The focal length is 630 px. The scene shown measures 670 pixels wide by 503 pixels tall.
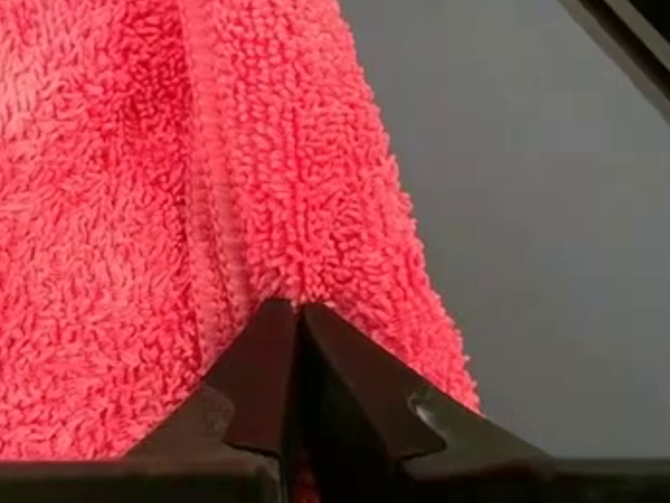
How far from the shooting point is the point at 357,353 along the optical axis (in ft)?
0.28

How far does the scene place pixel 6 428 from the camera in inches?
3.99

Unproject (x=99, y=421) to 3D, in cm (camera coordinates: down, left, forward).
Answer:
(2.9, 4.0, 10.3)

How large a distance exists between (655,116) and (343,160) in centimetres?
7.4

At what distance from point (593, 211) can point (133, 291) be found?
91 millimetres

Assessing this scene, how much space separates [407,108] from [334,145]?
2.3cm

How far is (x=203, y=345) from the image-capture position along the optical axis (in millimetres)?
107

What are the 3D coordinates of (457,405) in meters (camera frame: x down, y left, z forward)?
(0.017, -0.013, 0.072)

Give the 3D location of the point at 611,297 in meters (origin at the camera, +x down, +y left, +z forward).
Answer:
(0.009, -0.051, 0.126)

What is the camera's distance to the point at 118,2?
123 mm

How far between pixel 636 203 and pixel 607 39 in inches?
1.52

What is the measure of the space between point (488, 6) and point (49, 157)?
0.10 meters

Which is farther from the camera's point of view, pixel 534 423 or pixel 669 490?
pixel 534 423

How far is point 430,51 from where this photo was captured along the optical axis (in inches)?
5.17

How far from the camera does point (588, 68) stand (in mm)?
141

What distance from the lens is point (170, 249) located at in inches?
4.46

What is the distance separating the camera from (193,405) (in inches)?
2.69

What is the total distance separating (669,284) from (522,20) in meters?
0.06

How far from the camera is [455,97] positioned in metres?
0.13

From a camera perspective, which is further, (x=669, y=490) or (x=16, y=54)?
(x=16, y=54)
